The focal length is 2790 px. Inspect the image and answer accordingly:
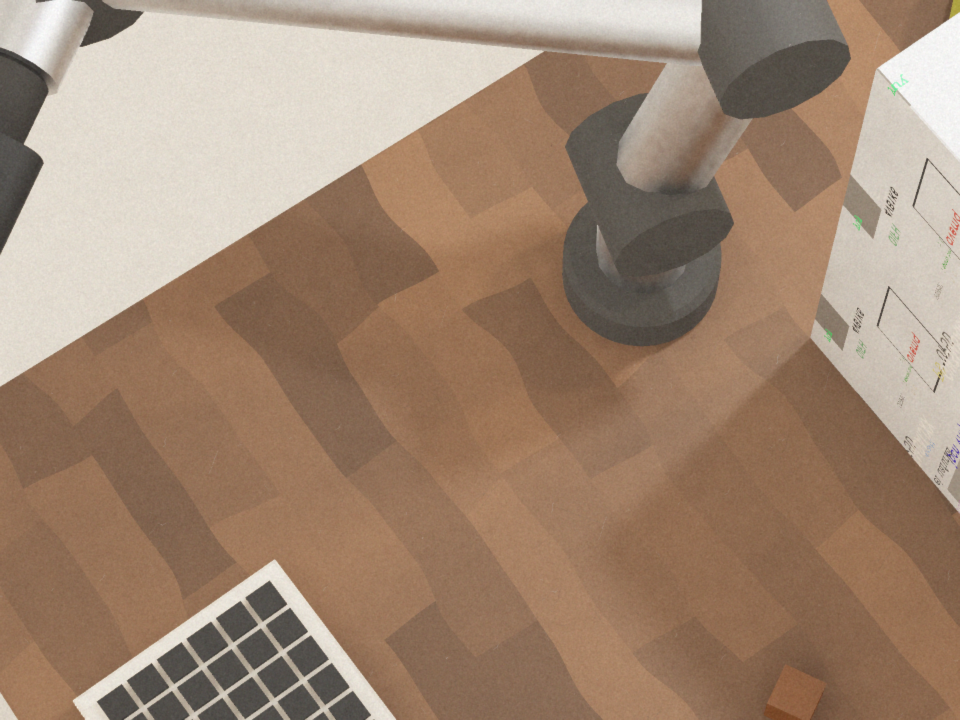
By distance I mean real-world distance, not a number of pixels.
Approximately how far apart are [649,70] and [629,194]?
0.211m

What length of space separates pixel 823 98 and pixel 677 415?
21.6cm

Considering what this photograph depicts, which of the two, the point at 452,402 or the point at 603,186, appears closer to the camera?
the point at 603,186

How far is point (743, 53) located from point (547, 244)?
306 mm

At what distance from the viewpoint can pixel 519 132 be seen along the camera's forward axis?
5.269 ft

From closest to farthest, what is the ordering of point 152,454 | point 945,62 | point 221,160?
1. point 945,62
2. point 152,454
3. point 221,160

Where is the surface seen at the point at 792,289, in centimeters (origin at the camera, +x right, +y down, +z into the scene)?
(17.6, -4.0, 156.6)

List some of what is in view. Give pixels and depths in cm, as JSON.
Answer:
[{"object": "cube", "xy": [794, 696], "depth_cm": 145.1}]

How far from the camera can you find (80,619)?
4.910ft

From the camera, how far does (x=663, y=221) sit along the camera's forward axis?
55.81 inches

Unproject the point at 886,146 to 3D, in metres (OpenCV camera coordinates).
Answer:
(0.191, -0.100, 1.308)

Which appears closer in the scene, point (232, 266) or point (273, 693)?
point (273, 693)

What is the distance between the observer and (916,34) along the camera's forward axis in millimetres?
1628

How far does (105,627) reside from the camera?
4.904ft

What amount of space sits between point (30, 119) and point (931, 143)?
453 mm

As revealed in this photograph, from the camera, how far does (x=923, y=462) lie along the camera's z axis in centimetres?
151.5

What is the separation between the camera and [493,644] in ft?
4.883

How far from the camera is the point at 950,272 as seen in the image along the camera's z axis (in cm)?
133.0
